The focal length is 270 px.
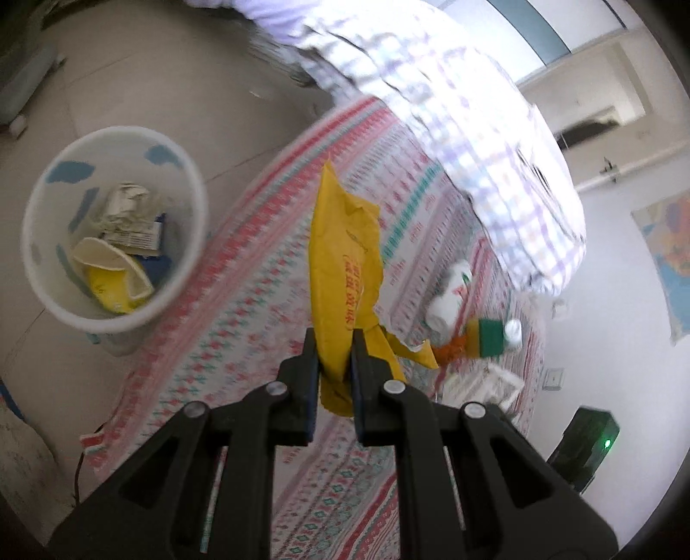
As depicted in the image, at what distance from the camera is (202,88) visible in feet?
1.754

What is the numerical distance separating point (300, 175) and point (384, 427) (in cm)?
23.9

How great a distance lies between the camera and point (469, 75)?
0.325 meters

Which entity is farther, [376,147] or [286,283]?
[376,147]

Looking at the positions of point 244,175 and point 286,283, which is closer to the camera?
point 286,283

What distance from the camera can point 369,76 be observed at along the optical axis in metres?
0.332

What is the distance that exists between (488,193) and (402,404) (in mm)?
384

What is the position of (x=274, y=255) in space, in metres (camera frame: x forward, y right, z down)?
(0.219, -0.050, -0.014)

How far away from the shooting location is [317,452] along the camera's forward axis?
7.63 inches

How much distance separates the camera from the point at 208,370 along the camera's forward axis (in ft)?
0.553

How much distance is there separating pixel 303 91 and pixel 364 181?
0.663m

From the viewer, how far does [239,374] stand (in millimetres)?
180

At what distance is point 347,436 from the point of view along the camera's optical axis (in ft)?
0.702

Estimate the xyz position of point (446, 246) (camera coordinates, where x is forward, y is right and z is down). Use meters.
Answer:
(0.363, 0.165, -0.037)

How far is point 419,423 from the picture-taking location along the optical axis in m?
0.061

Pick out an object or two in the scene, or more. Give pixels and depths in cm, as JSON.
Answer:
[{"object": "bed", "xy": [268, 267], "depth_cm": 21.4}, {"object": "yellow wrapper", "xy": [345, 254], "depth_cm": 11.7}]

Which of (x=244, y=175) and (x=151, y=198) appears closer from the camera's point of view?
(x=151, y=198)

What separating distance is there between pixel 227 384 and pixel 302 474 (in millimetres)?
109
